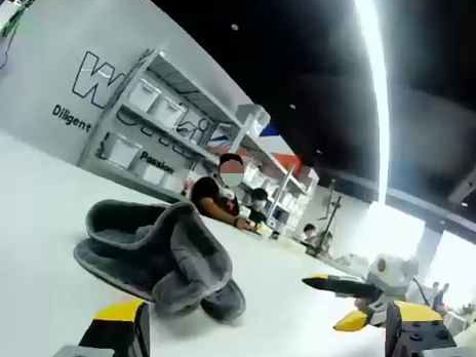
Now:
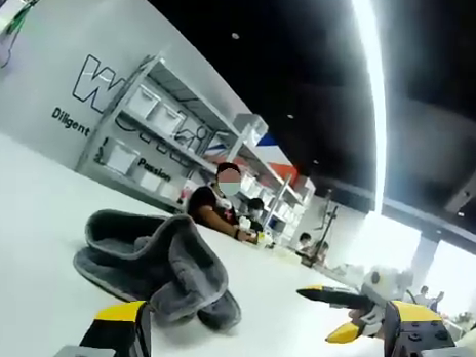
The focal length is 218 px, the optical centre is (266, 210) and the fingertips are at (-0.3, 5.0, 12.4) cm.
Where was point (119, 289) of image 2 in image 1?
[120, 280]
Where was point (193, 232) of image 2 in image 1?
[196, 219]
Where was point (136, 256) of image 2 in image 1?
[137, 246]
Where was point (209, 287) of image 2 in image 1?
[212, 276]
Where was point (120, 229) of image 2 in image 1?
[121, 219]
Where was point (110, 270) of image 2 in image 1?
[111, 261]
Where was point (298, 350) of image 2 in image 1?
[303, 341]
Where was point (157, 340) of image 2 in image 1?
[158, 333]
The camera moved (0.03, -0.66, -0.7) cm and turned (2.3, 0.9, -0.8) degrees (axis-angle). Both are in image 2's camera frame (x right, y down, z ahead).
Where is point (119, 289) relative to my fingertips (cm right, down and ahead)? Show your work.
Match in image 1: (120, 280)
Lens distortion: too large to triangulate
Depth ≈ 19.8 cm
Right of the camera ≈ -17.1 cm
Down from the camera ≈ 9.2 cm
Offset = (right, down, depth) - fingertips = (-17.1, 9.2, 19.8) - (-0.3, 5.0, 12.4) = (-16.8, 4.2, 7.4) cm
Between the fingers? no
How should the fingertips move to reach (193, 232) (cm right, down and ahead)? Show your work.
Match in image 1: (196, 219)
Lens distortion: small
Corrected for the turn = (196, 219) rotated by (-2.3, -0.9, 0.8) degrees = (192, 227)
Parallax in y = 227 - 232 = -5 px, too small to triangulate
Depth ≈ 25.7 cm
Right of the camera ≈ -9.0 cm
Down from the camera ≈ 2.7 cm
Offset = (right, down, depth) - fingertips = (-9.0, 2.7, 25.7) - (-0.3, 5.0, 12.4) = (-8.7, -2.3, 13.3) cm
Between the fingers? no
